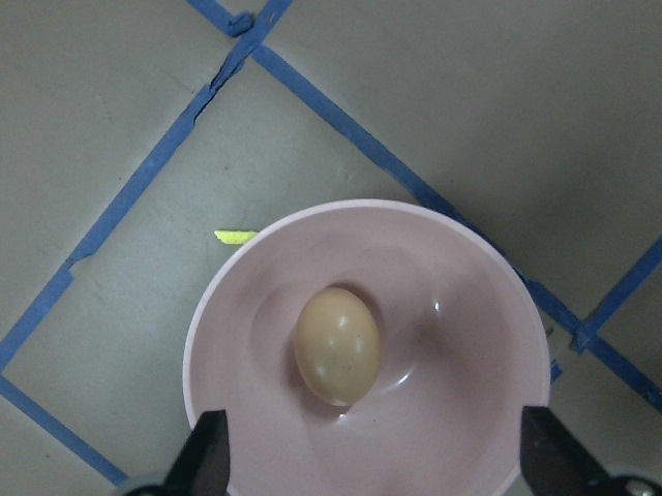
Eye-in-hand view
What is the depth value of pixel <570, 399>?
266 millimeters.
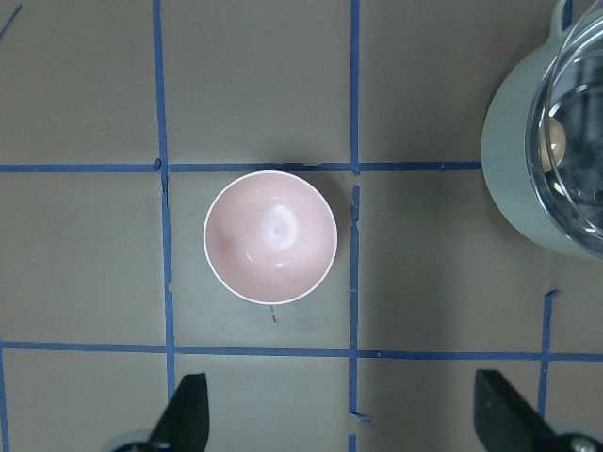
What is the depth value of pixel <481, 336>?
549 millimeters.
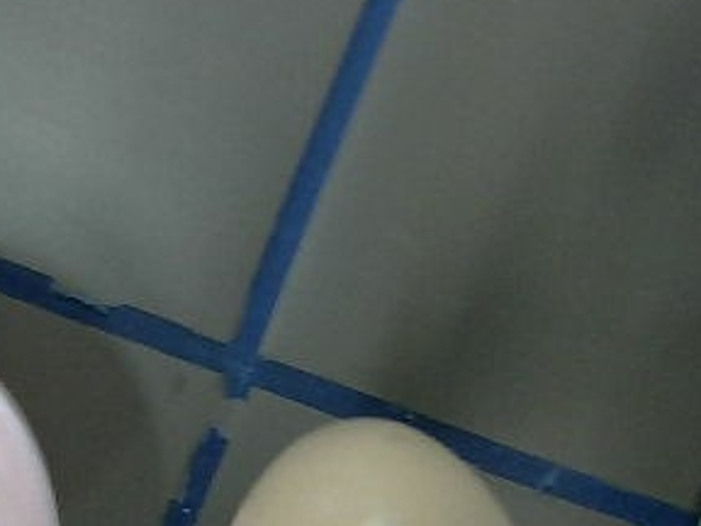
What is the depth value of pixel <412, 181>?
349 millimeters.
